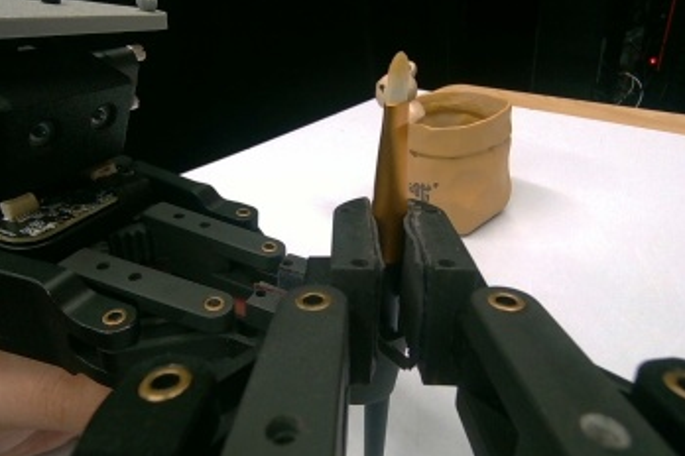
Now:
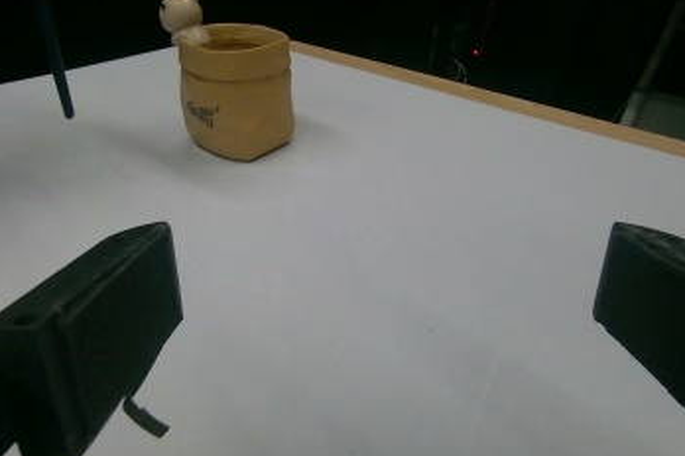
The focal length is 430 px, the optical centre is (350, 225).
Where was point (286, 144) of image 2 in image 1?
[500, 213]
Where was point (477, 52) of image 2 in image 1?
[654, 60]
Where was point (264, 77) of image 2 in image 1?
[486, 149]
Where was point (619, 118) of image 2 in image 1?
out of view
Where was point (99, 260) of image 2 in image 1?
on the gripper
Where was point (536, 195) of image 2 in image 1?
out of view
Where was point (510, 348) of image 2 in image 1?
out of view
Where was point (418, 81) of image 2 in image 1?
[625, 118]
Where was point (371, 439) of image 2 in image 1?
out of view
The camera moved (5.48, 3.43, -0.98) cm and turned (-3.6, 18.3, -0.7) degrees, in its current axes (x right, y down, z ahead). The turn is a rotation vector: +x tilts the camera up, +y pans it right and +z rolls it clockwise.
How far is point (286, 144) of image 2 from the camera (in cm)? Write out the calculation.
Same point in image 1: (500, 213)
Lens distortion: small
Without the rotation = (500, 213) rotated by (3.6, -18.3, 0.7) degrees = (357, 188)
Shift in x = 357 − 286 = 71 px
Pixels from centre = 357 − 350 = 7 px
Depth = (focal length × move right − pixels from centre × move ahead) ÷ shift = (430 × 5.48 − 7 × (-0.98)) ÷ 71 = (2356.4 − (-6.86)) ÷ 71 = 2363.26 ÷ 71 = 33.3 cm
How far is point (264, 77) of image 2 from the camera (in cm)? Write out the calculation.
Same point in image 1: (486, 149)
Lens distortion: small
Without the rotation = (486, 149) rotated by (3.6, -18.3, 0.7) degrees = (346, 126)
Shift in x = 346 − 264 = 82 px
Pixels from centre = 346 − 350 = -4 px
Depth = (focal length × move right − pixels from centre × move ahead) ÷ shift = (430 × 5.48 − (-4) × (-0.98)) ÷ 82 = (2356.4 − 3.92) ÷ 82 = 2352.48 ÷ 82 = 28.7 cm
